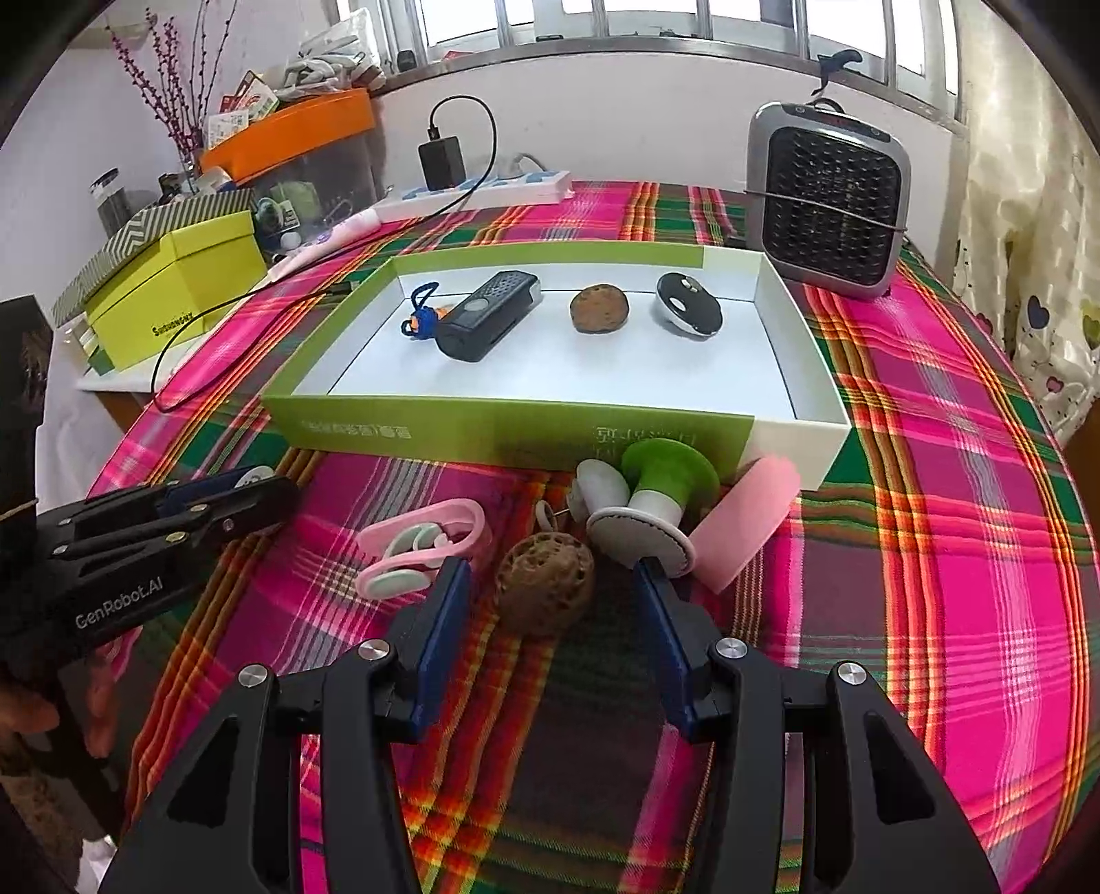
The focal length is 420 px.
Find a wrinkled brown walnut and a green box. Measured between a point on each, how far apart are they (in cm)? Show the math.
Wrinkled brown walnut: at (544, 578), depth ≈ 10.7 cm
Green box: at (712, 395), depth ≈ 17.8 cm
Difference across the image ≈ 9.6 cm
Depth difference = 17.8 - 10.7 = 7.1 cm
Straight-line distance = √(difference across the image² + depth difference²) = √(9.6² + 7.1²) = 11.9 cm
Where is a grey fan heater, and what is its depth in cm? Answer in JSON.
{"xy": [826, 190], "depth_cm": 18.3}
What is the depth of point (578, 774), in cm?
9.3
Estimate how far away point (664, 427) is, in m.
0.130
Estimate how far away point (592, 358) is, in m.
0.204
